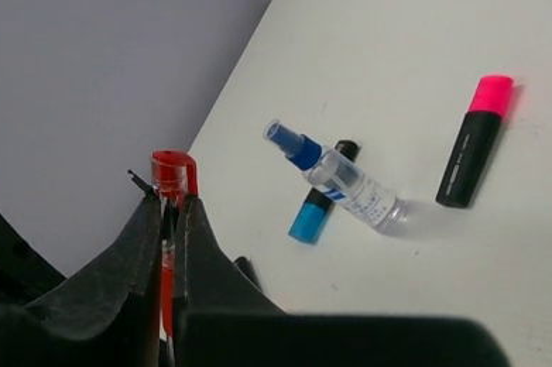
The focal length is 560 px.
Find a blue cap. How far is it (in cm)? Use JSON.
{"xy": [302, 151], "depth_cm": 39.3}
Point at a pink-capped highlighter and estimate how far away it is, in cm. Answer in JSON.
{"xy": [479, 131], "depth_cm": 39.2}
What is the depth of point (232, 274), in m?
0.093
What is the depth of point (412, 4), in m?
0.577
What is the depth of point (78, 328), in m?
0.067
